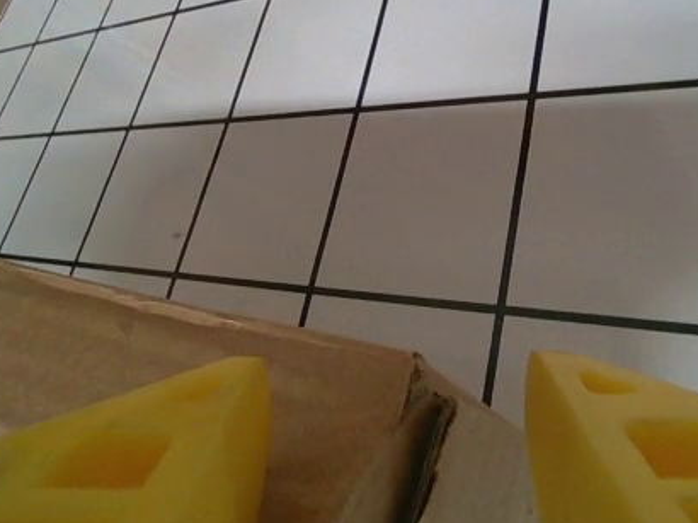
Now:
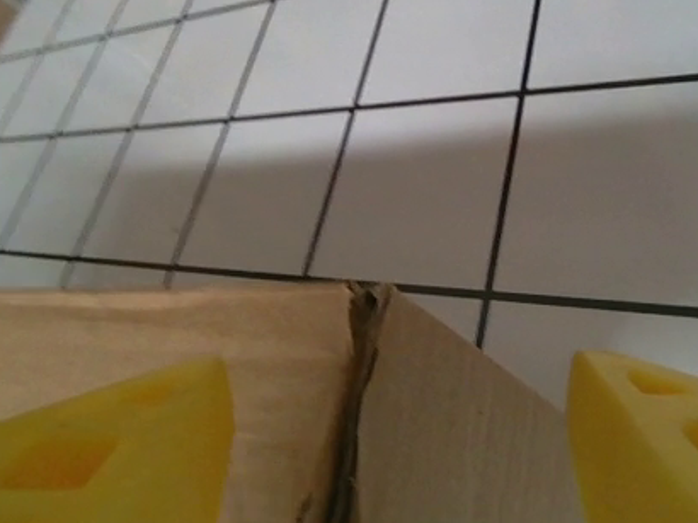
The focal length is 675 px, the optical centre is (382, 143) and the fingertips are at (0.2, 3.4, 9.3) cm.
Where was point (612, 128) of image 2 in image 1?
[627, 134]
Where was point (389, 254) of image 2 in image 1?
[397, 265]
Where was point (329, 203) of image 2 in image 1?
[334, 210]
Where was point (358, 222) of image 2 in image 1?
[365, 230]
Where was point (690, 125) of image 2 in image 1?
out of view
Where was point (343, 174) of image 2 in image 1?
[347, 180]
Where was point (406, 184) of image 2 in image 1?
[413, 191]
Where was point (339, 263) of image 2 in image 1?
[347, 273]
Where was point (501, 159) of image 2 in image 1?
[511, 166]
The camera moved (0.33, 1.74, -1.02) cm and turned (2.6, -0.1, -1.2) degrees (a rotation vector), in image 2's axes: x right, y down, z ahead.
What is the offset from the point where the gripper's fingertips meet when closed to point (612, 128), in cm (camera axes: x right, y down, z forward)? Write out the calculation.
In image 1: (627, 134)
Lens distortion: small
With the camera's turn undone = (627, 134) rotated by (-2.6, 0.1, 1.2) degrees = (628, 170)
Disparity in y = 170 − 128 = 42 px
Pixels from centre = 170 − 143 = 27 px
Depth = (focal length × move down − pixels from centre × move ahead) ÷ disparity = (675 × 1.74 − 27 × (-1.02)) ÷ 42 = (1174.5 − (-27.54)) ÷ 42 = 1202.04 ÷ 42 = 28.6 cm
Right of the camera = (x − centre x) × depth ÷ focal length = (612 − 382) × 28.6 ÷ 675 = 9.7 cm
Down from the camera = (y − centre y) × depth ÷ focal length = (128 − 143) × 28.6 ÷ 675 = -0.6 cm
Offset = (right, down, depth) − fingertips = (9.7, -0.6, 28.6) − (0.2, 3.4, 9.3) = (9.5, -4.0, 19.3) cm
Between the fingers? no
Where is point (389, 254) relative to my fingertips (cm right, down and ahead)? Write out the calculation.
In image 1: (397, 265)
Lens distortion: small
With the camera's turn undone = (397, 265) rotated by (-2.6, 0.1, 1.2) degrees = (395, 297)
Disparity in y = 297 − 254 = 43 px
Pixels from centre = 297 − 143 = 154 px
Depth = (focal length × move down − pixels from centre × move ahead) ÷ disparity = (675 × 1.74 − 154 × (-1.02)) ÷ 43 = (1174.5 − (-157.08)) ÷ 43 = 1331.58 ÷ 43 = 31.0 cm
Right of the camera = (x − centre x) × depth ÷ focal length = (389 − 382) × 31.0 ÷ 675 = 0.3 cm
Down from the camera = (y − centre y) × depth ÷ focal length = (254 − 143) × 31.0 ÷ 675 = 5.1 cm
Offset = (right, down, depth) − fingertips = (0.3, 5.1, 31.0) − (0.2, 3.4, 9.3) = (0.1, 1.7, 21.7) cm
Between the fingers? no
